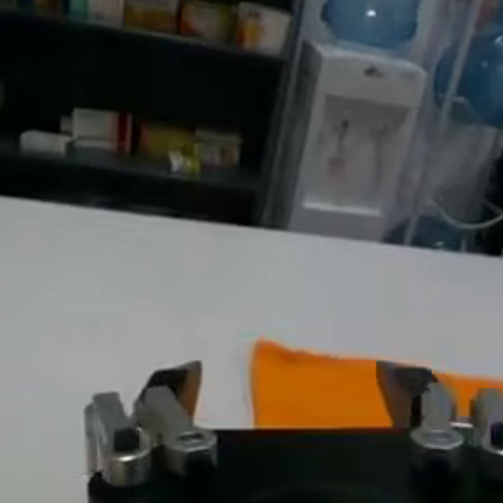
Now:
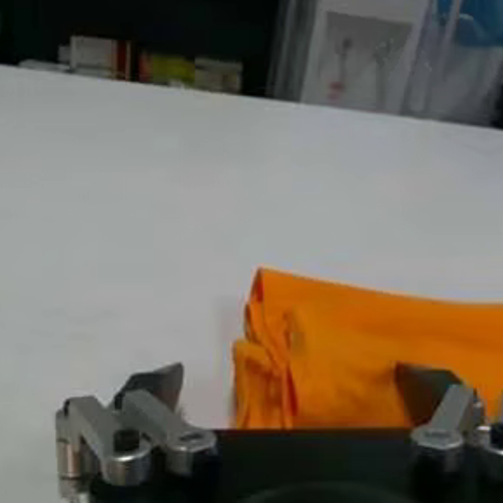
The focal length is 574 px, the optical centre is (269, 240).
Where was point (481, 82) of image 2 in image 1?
[475, 155]
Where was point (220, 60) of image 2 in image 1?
[219, 132]
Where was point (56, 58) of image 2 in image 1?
[58, 128]
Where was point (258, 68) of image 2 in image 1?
[256, 143]
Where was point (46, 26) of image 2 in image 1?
[48, 100]
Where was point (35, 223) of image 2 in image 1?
[45, 425]
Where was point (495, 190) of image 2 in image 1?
[502, 344]
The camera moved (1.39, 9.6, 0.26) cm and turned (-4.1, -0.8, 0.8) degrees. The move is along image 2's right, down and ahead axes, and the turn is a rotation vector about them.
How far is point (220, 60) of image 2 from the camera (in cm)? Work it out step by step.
Match in image 1: (219, 132)
Lens distortion: small
Corrected for the turn = (219, 132) rotated by (4.1, 0.8, -0.8) degrees = (225, 90)
Shift in y = 90 - 60 = 30 px
Pixels from centre = 90 - 240 = -150 px
Depth = (focal length * move down - pixels from centre * move ahead) / shift = (574 * 9.6 - (-150) * 0.26) / 30 = (5510.4 - (-39)) / 30 = 5549.4 / 30 = 185.0 cm
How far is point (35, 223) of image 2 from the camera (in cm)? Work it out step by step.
Match in image 1: (45, 425)
Lens distortion: small
Corrected for the turn = (45, 425) rotated by (4.1, 0.8, -0.8) degrees = (61, 383)
Shift in y = 383 - 223 = 160 px
Pixels from centre = 383 - 240 = 143 px
Depth = (focal length * move down - pixels from centre * move ahead) / shift = (574 * 9.6 - 143 * 0.26) / 160 = (5510.4 - 37.18) / 160 = 5473.22 / 160 = 34.2 cm
